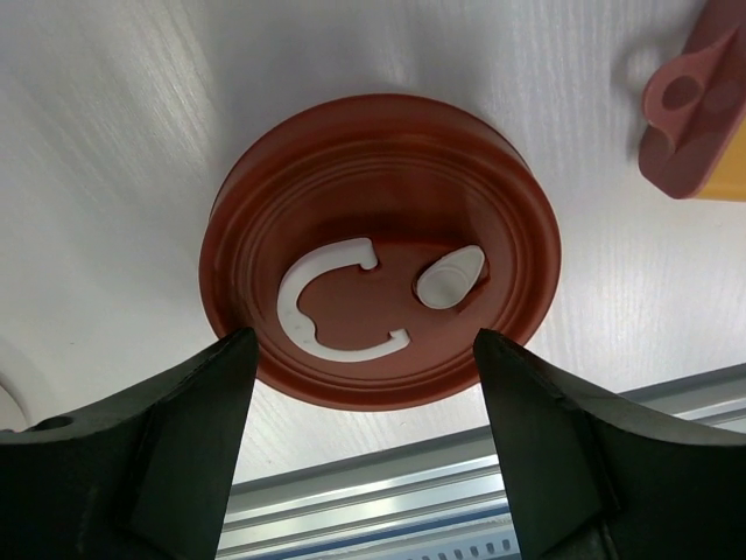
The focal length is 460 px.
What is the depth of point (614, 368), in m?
0.20
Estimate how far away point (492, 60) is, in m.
0.12
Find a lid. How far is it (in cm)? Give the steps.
Pixel: (695, 96)
Edge pixels: (692, 30), (692, 196)
Span in the image = 196 - 30 = 166 px
True span: about 4.4 cm
Distance = focal length * true span / span in the image = 460 * 4.4 / 166 = 12.2 cm
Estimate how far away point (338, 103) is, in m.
0.12
